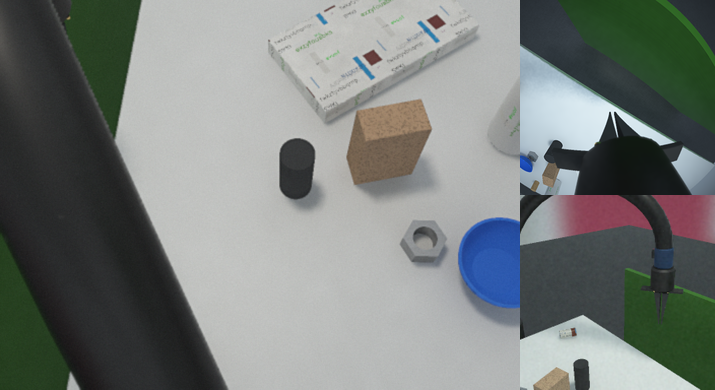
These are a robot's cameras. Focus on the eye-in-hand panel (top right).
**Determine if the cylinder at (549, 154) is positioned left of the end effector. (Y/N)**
Y

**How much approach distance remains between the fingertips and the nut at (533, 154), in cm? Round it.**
The nut at (533, 154) is 9 centimetres ahead.

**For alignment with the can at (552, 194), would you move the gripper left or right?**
Easy: left.

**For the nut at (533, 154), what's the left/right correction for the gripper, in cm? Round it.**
Roughly 27 centimetres to the left for the nut at (533, 154).

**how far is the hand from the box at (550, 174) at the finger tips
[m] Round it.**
About 0.28 metres from the box at (550, 174).

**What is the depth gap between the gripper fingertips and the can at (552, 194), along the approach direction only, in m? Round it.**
The can at (552, 194): 0.02 metres.

